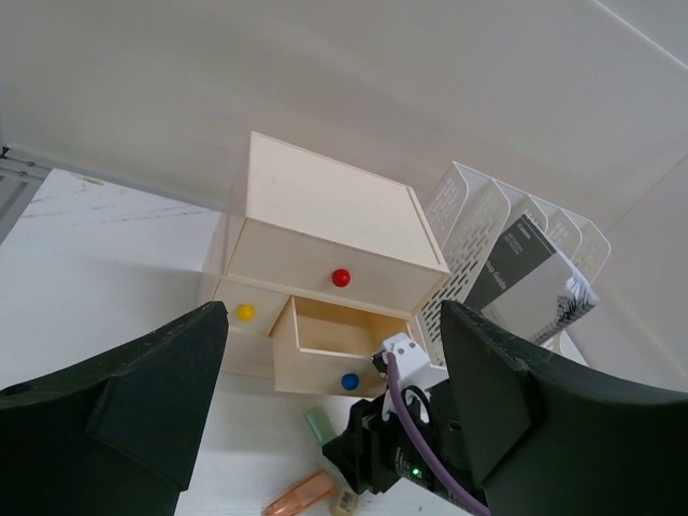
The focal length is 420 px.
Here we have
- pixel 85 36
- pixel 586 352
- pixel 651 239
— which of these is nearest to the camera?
pixel 85 36

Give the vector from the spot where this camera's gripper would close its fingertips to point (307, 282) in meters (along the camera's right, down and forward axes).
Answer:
(-0.035, 0.003, 0.289)

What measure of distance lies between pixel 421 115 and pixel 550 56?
22.3cm

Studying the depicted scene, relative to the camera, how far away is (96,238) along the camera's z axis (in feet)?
1.92

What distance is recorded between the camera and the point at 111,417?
0.08 metres

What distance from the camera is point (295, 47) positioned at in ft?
2.01

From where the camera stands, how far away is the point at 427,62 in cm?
65.4

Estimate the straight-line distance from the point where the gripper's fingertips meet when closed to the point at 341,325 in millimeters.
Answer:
407

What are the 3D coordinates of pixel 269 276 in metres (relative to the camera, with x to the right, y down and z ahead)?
(-0.079, 0.013, 0.426)

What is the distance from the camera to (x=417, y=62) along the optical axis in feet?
2.14

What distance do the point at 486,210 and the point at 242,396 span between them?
0.46m

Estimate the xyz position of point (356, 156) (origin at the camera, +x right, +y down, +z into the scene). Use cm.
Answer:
(1.6, -19.1, 74.7)

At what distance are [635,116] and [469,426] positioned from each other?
0.88 metres

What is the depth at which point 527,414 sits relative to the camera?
0.08 meters

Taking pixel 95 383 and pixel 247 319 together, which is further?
pixel 247 319

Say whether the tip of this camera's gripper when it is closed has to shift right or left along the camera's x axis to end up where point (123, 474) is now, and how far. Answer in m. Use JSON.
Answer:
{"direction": "left", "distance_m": 0.037}

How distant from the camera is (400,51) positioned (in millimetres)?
636

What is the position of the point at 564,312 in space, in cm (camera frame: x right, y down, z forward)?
(30.1, 6.7, 57.8)

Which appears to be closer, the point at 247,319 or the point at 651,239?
the point at 247,319

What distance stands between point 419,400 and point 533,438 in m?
0.34

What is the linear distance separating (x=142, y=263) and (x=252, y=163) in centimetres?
26.3

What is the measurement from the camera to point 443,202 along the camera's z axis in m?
0.65

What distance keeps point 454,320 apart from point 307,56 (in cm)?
59.8

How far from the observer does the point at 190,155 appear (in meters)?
0.70

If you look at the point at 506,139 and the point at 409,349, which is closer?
the point at 409,349

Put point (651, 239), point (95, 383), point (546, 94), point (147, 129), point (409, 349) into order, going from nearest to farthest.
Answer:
point (95, 383) < point (409, 349) < point (147, 129) < point (546, 94) < point (651, 239)

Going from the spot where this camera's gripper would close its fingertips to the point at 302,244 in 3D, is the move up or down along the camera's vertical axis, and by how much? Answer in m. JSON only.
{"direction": "up", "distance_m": 0.035}
